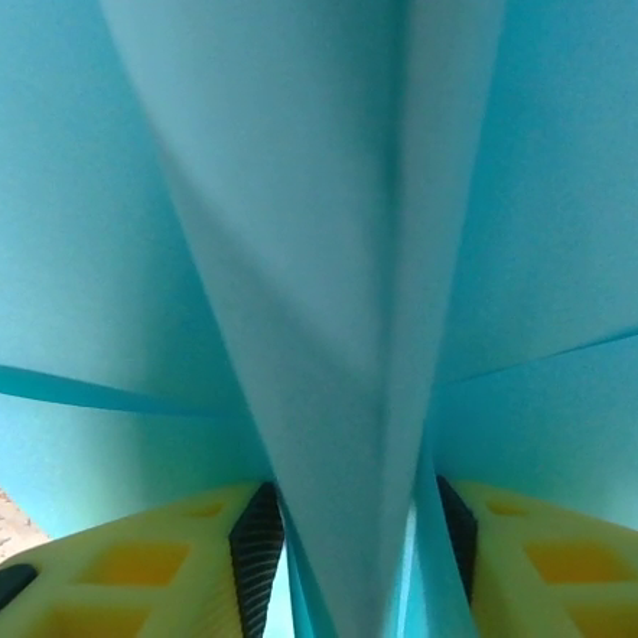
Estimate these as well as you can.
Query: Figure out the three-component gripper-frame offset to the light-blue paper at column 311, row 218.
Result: Left 0.6 centimeters / up 4.9 centimeters / forward 0.3 centimeters.
